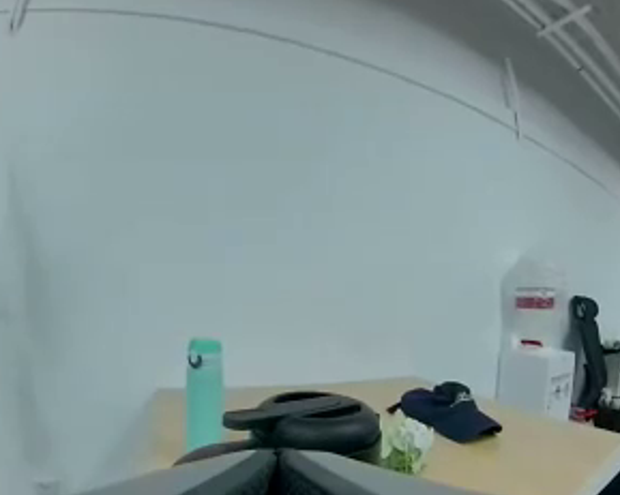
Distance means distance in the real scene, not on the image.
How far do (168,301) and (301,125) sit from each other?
0.872 metres

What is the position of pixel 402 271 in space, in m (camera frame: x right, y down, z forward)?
(0.413, 0.101, 1.443)

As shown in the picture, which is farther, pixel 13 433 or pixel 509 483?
pixel 13 433

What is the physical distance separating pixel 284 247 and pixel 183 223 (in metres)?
0.376

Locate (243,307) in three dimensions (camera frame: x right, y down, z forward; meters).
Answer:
(-0.233, 0.210, 1.113)

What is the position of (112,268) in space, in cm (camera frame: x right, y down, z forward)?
(-63.8, 5.8, 94.4)

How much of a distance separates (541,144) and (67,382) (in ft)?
10.401

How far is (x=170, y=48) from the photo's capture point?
114.1 centimetres

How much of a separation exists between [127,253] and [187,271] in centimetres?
20.9

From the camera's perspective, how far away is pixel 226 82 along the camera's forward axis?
121.7cm

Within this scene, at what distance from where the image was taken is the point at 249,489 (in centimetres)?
8.2

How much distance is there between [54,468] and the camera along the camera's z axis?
2.410 ft

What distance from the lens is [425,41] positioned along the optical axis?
1.797 m

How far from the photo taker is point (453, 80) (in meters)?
1.845

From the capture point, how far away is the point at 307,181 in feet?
4.271

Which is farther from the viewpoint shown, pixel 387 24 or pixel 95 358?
pixel 387 24

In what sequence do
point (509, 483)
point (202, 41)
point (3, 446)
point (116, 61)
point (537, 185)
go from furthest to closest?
point (537, 185), point (202, 41), point (116, 61), point (3, 446), point (509, 483)

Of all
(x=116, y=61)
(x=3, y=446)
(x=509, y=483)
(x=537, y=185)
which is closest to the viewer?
(x=509, y=483)

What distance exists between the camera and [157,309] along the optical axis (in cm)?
98.6

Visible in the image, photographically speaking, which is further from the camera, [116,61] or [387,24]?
[387,24]

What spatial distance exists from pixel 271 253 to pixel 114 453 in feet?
2.948

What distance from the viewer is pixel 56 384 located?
80.0 centimetres

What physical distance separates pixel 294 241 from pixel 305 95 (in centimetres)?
64.5
